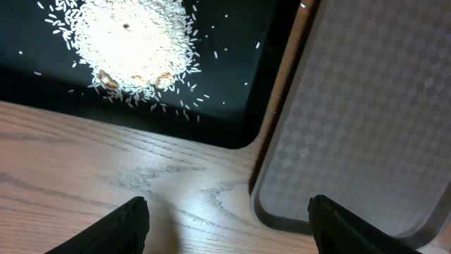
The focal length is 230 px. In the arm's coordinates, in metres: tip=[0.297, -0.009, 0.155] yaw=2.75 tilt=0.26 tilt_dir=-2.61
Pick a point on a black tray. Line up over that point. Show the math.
Black tray: pixel (258, 21)
Where the gripper would land: (203, 122)
Offset right in the image ≈ 0.058 m
Offset up in the image ≈ 0.104 m
Image right, in the arm's axes = (cos(yaw), sin(yaw)) = (cos(2.75), sin(2.75)) = (-0.924, 0.382)
Image up, in the arm's axes = (-sin(yaw), cos(yaw)) = (-0.382, -0.924)
Move = offset right × image right + offset up × image up = 0.058 × (-0.924, 0.382) + 0.104 × (-0.382, -0.924) = (-0.093, -0.074) m
Target = tip + move = (0.297, -0.009) + (-0.093, -0.074) = (0.204, -0.083) m
Distance to move = √((-0.093)² + (-0.074)²) = 0.119 m
Already lined up (within 0.02 m)? 0.119 ≥ 0.02, so no
